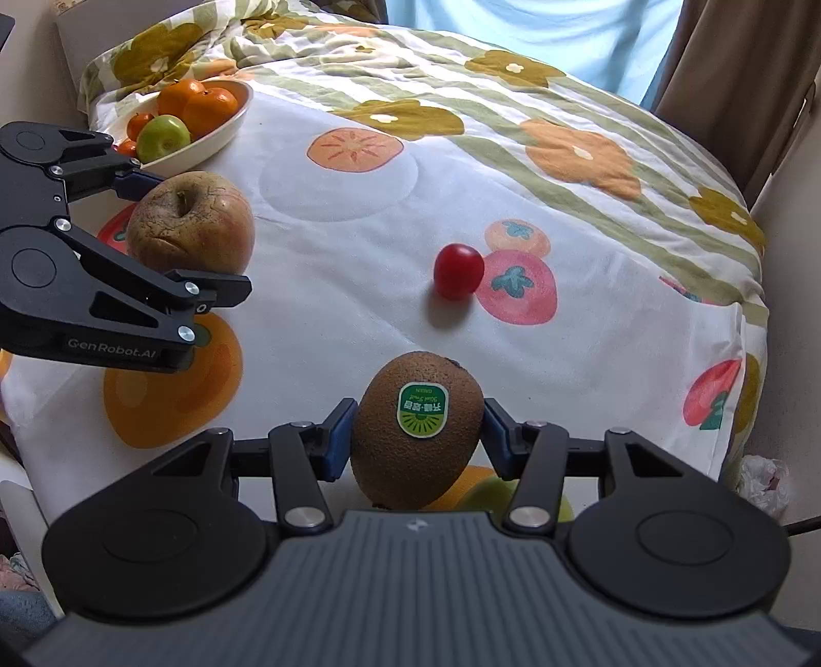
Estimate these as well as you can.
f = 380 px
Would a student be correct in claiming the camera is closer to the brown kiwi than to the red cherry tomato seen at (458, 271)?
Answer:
yes
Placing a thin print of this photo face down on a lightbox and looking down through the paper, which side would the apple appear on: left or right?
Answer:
right
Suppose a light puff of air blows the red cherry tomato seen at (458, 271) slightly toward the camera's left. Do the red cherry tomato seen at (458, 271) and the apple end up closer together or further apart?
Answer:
closer together
